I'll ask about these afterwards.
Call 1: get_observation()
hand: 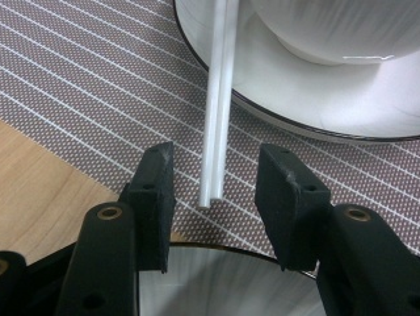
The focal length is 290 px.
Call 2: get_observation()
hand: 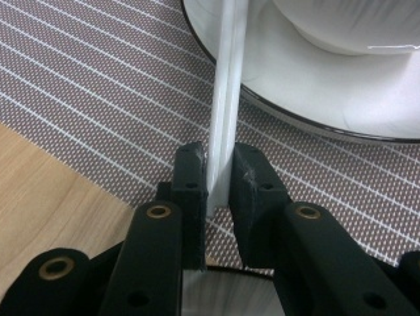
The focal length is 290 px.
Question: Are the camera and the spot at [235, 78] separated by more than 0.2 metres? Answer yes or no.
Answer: No.

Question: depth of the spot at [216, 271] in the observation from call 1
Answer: 0.091 metres.

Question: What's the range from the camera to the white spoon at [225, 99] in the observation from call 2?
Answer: 0.099 metres.

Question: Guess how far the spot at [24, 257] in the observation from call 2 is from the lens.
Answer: 0.113 metres.

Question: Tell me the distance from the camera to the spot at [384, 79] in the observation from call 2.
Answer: 0.150 metres.

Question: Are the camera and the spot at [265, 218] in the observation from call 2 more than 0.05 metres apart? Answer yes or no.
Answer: Yes.

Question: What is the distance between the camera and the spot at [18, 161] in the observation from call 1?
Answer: 0.134 metres.

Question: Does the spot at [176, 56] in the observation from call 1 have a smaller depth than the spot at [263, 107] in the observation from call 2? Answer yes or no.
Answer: No.

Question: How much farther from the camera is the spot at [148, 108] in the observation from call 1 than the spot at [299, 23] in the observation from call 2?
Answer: 0.026 metres.

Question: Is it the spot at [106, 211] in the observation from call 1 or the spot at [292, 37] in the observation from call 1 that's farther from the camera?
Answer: The spot at [292, 37] in the observation from call 1.

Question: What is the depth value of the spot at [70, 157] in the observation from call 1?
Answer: 0.138 metres.

